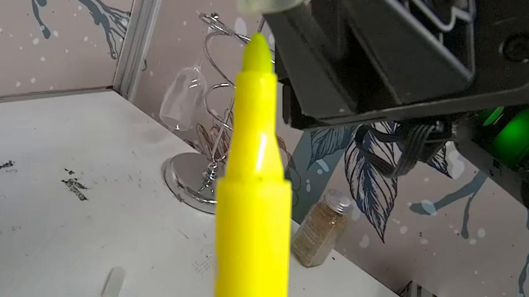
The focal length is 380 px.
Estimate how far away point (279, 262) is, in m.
0.067
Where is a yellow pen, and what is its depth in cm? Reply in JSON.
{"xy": [254, 191], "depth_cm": 6.5}
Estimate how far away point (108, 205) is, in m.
0.520
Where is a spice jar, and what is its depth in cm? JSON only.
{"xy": [325, 222], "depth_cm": 57.2}
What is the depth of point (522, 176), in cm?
20.5
